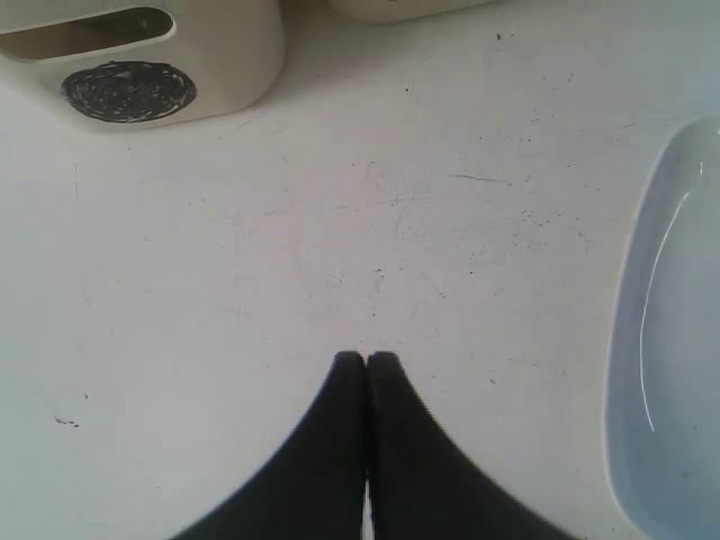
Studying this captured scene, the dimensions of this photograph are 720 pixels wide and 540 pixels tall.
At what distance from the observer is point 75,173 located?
1.143ft

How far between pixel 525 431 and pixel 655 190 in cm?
15.9

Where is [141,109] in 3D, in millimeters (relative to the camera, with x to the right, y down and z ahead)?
(-124, -77, 319)

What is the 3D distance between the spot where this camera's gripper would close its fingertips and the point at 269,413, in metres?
0.203

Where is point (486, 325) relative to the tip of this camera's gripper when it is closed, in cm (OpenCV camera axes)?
(7.1, 1.4, 19.3)

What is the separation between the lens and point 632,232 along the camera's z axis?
0.320 metres

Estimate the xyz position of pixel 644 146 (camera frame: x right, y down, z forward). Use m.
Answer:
(0.171, -0.059, 0.335)

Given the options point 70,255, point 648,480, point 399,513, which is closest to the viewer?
point 399,513

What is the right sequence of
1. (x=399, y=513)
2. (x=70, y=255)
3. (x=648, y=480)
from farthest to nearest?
(x=70, y=255), (x=648, y=480), (x=399, y=513)

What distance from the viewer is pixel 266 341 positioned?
12.45 inches

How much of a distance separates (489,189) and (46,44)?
0.241 m

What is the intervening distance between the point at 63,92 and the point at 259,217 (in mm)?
120

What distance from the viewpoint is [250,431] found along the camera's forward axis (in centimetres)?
30.4

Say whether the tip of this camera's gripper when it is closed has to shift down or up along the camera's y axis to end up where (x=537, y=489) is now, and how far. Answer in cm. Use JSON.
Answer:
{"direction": "down", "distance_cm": 9.5}

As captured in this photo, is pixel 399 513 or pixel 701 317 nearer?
pixel 399 513

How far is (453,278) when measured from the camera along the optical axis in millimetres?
320

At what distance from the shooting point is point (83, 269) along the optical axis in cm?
33.2

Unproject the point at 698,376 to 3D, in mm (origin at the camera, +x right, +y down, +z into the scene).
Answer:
(182, 70, 300)

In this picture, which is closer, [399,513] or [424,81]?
[399,513]

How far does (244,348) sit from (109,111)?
0.154 meters

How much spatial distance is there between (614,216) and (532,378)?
0.350 feet

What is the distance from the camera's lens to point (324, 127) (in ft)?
1.145

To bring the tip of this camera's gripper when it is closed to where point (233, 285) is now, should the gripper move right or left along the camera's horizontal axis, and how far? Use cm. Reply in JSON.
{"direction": "left", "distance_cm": 7.5}

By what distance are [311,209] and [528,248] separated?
130 millimetres

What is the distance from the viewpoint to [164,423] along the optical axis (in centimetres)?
30.7

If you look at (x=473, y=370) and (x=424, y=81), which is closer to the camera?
(x=473, y=370)

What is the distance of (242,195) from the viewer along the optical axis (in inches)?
13.38
